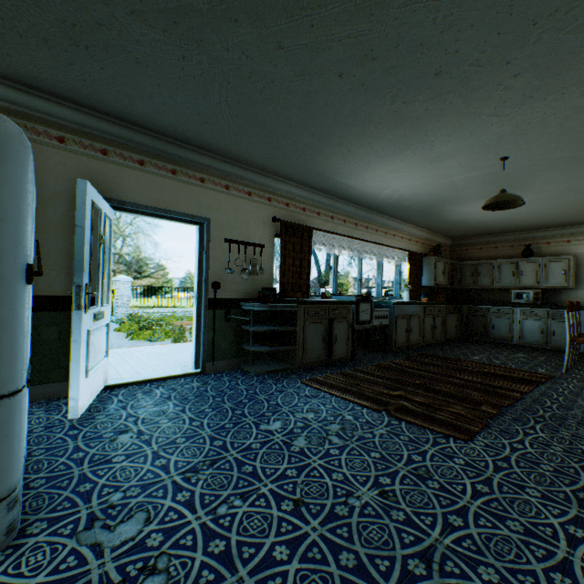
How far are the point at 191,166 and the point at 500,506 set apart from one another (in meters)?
4.72

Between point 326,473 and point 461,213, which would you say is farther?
point 461,213

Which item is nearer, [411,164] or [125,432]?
[125,432]

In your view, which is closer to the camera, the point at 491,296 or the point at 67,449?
the point at 67,449

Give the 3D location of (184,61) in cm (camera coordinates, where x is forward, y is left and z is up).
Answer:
(253, 93, 199)

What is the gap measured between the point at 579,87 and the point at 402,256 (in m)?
5.38

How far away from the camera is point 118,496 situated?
1721 mm

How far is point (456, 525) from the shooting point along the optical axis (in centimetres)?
159

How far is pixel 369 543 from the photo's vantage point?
145 centimetres

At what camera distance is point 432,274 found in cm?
827

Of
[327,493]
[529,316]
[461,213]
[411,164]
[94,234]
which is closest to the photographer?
[327,493]

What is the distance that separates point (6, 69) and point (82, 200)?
1460mm

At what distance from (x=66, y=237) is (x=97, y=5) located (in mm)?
2178

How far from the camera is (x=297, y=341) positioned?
179 inches

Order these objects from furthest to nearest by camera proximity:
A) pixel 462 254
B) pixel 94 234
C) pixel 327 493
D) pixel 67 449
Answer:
pixel 462 254
pixel 94 234
pixel 67 449
pixel 327 493

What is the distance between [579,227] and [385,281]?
72.5m

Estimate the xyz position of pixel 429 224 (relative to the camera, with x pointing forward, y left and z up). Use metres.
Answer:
(7.81, -3.67, 1.82)

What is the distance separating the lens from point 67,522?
4.99 ft

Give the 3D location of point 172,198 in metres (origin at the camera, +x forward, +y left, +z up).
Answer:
(3.99, 1.63, 1.28)

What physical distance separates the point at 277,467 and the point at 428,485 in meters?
1.00

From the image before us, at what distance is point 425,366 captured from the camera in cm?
514

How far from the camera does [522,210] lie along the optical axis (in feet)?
20.9

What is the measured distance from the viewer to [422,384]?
12.9 feet
